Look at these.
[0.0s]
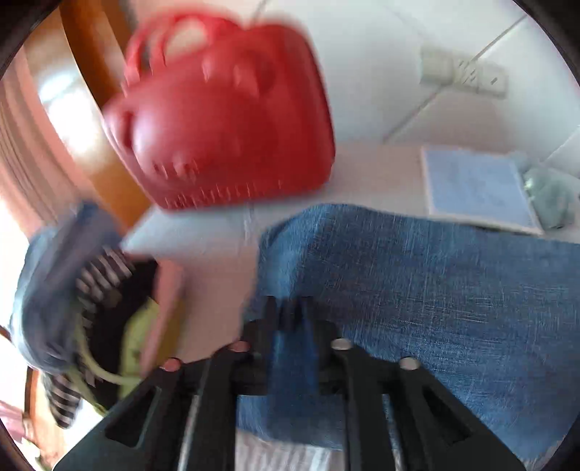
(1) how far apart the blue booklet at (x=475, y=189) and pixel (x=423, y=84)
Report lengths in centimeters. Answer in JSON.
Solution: {"estimate_cm": 33.9}
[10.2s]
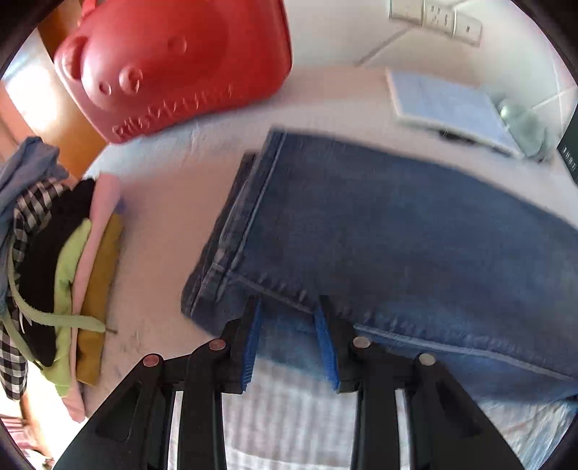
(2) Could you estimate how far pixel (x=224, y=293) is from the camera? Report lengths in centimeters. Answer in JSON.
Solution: {"estimate_cm": 13.7}
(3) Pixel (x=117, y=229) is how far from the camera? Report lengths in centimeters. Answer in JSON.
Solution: {"estimate_cm": 17.7}
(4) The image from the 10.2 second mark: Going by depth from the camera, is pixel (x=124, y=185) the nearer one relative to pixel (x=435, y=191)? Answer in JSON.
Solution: {"estimate": false}
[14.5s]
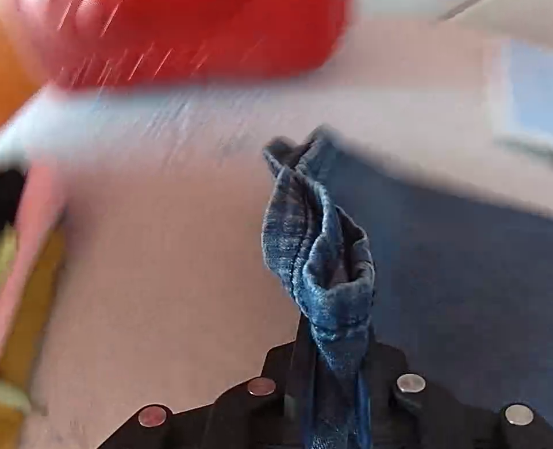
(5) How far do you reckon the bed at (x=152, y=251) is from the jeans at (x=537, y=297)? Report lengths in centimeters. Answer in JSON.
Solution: {"estimate_cm": 26.5}
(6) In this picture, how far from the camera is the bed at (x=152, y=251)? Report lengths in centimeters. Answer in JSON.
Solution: {"estimate_cm": 25.6}
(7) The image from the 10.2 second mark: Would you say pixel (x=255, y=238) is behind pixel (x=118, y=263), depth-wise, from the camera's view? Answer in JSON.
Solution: {"estimate": false}
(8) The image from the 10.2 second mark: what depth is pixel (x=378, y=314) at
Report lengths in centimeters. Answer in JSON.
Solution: {"estimate_cm": 11.2}
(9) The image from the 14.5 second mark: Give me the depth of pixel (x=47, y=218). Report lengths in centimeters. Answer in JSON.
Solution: {"estimate_cm": 22.4}
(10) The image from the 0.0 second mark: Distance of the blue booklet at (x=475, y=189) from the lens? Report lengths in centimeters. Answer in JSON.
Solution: {"estimate_cm": 24.6}
